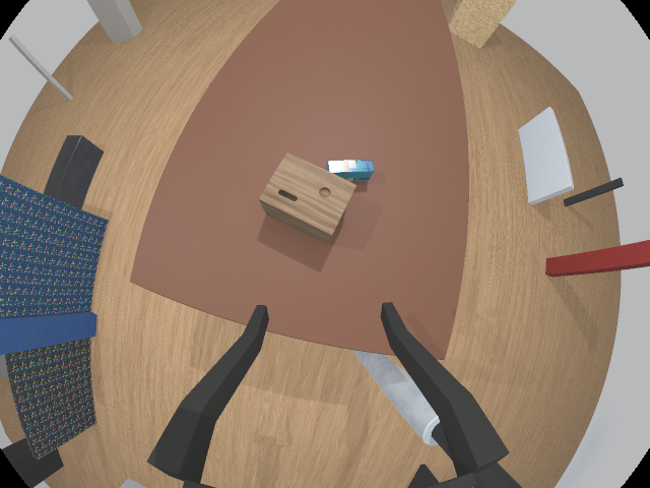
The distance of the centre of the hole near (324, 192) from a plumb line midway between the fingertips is 5.5 inches.
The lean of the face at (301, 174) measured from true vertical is 90 deg.
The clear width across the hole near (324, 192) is 0.6 inches.
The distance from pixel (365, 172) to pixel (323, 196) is 3.9 inches.
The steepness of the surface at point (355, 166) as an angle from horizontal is 2 deg.
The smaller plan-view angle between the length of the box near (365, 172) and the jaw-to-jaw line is 5 deg.
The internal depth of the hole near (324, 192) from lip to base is 0.2 inches.
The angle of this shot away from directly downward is 10 deg.
